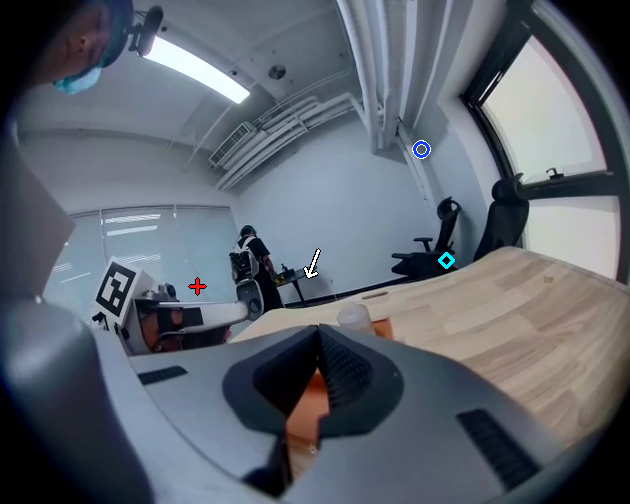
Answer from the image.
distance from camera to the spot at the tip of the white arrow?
approximately 8.3 feet

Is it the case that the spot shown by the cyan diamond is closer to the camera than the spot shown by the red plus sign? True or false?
true

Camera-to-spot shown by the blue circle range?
approximately 4.3 feet

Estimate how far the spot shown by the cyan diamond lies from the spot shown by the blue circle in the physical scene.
approximately 4.3 feet

